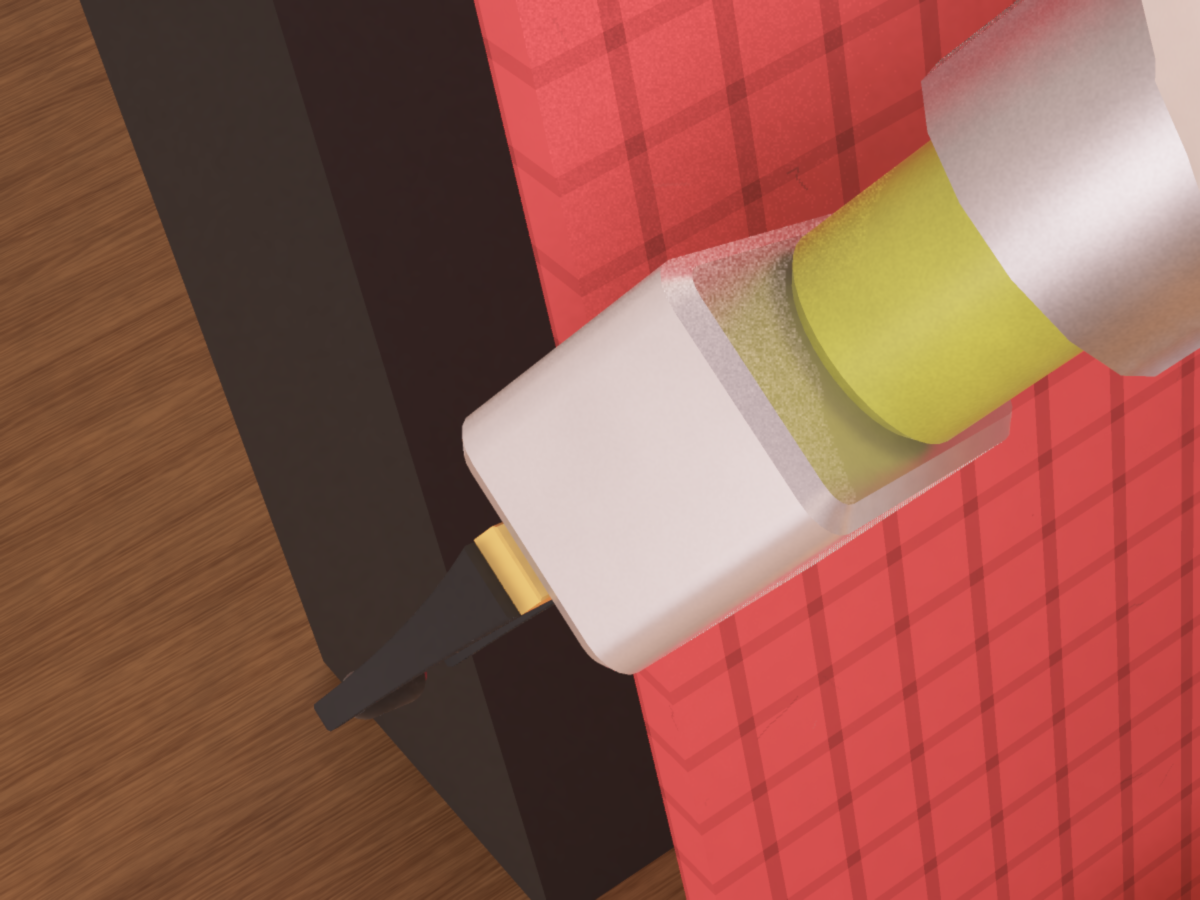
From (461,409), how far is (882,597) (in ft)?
2.781

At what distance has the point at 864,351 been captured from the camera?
400mm

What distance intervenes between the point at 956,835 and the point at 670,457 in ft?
1.252

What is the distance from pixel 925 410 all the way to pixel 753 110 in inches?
5.65

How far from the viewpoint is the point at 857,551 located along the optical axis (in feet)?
2.075

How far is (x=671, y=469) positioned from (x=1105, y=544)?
1.127 ft

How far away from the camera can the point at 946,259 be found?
0.389 metres

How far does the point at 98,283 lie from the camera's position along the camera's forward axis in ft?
8.518

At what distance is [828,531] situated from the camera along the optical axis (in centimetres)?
38.4

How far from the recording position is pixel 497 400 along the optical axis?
1.348 ft

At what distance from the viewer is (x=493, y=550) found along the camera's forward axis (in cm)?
41.5

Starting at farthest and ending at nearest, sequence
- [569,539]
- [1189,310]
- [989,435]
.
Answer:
[989,435], [569,539], [1189,310]

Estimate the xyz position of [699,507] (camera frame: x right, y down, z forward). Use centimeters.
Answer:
(1.7, 1.0, 39.1)

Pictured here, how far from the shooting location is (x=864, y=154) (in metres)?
0.555

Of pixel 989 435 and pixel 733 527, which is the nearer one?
pixel 733 527

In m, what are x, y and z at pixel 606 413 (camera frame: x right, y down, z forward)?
(0.001, -0.006, 0.396)

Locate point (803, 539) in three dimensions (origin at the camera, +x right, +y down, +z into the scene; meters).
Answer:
(0.035, 0.015, 0.385)

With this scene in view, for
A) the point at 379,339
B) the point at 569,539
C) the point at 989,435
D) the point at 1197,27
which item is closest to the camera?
the point at 1197,27

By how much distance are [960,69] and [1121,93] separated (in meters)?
0.035

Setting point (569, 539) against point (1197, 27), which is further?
point (569, 539)

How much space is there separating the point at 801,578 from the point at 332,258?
82.1cm

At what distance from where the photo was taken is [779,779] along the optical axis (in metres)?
0.665

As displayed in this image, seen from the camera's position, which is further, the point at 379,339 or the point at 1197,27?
the point at 379,339
